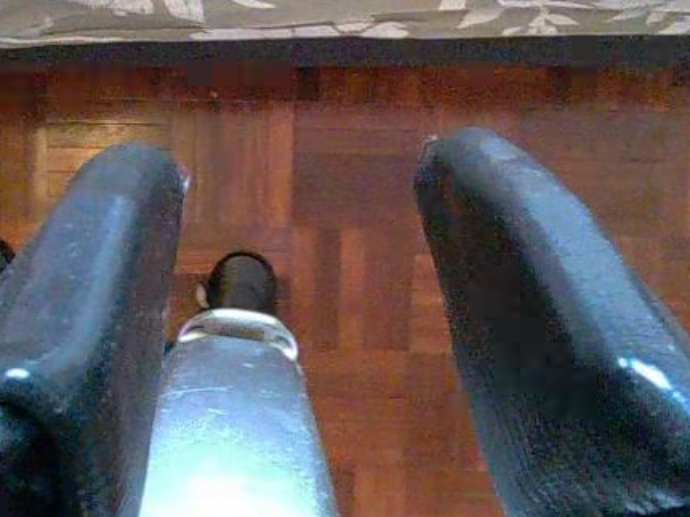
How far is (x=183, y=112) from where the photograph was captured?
2.127 feet

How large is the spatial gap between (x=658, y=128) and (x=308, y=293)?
0.415 meters

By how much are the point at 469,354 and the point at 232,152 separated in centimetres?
60.2

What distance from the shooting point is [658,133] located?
706mm

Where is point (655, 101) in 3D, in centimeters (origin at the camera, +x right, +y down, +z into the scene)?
(32.8, -16.8, 70.1)

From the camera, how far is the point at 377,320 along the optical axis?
69.3 cm

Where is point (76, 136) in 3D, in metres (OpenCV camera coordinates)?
(-0.282, -0.127, 0.639)

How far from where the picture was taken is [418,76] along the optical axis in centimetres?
66.6

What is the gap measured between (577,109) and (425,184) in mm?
652

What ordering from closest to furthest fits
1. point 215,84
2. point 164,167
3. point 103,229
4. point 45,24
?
point 103,229 → point 164,167 → point 45,24 → point 215,84

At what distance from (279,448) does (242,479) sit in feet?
0.062

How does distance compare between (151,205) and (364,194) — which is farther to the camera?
(364,194)

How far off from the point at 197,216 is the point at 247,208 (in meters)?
0.053

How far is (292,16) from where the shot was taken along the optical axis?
1.457 ft

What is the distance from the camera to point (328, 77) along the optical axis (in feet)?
2.161

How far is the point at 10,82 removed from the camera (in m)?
0.625

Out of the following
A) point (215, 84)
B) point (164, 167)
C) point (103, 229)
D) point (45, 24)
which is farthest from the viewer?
point (215, 84)

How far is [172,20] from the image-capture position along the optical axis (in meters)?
0.439

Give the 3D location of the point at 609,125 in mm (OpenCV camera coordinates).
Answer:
(278, -142, 699)

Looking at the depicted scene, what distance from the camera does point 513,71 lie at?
2.220 feet

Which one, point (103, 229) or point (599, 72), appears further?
point (599, 72)

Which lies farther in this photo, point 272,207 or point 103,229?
point 272,207

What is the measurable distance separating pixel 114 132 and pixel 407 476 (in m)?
0.484
